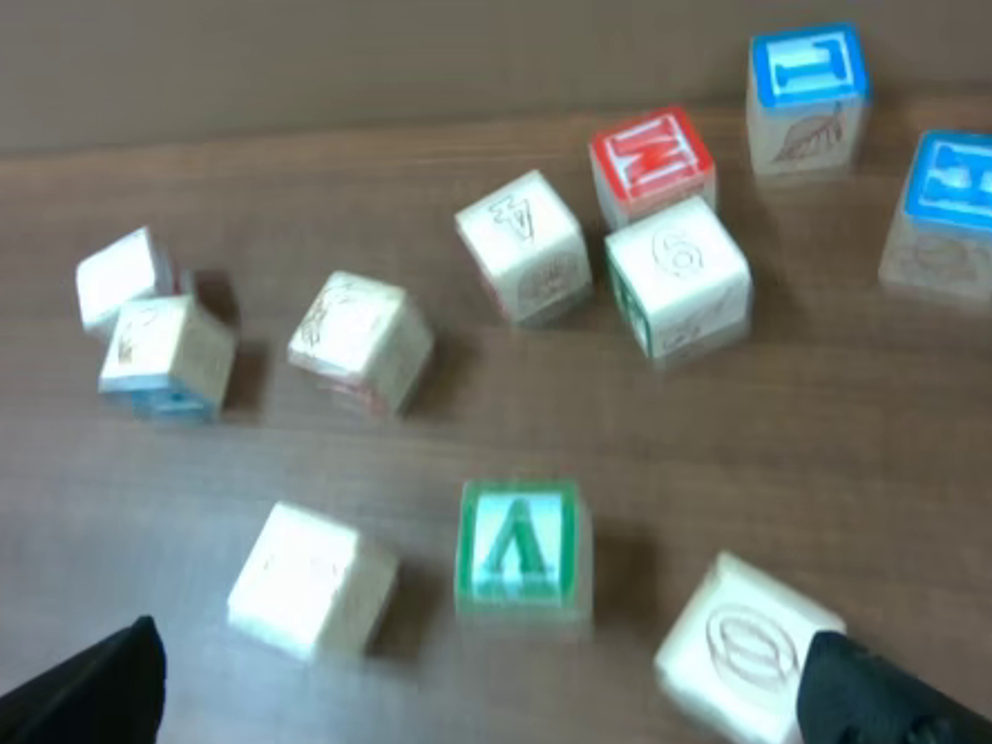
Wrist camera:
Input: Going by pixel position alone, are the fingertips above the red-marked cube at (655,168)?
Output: No
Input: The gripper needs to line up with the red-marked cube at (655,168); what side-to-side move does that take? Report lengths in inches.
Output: Right by 2.0in
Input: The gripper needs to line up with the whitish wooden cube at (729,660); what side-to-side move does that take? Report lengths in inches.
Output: Right by 2.1in
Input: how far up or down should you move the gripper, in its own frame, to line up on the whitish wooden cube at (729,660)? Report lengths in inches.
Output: Down by 1.8in
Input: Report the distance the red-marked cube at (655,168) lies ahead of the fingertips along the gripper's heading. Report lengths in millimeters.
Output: 155mm
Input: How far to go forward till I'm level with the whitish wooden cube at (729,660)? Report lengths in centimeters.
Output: 4.8cm
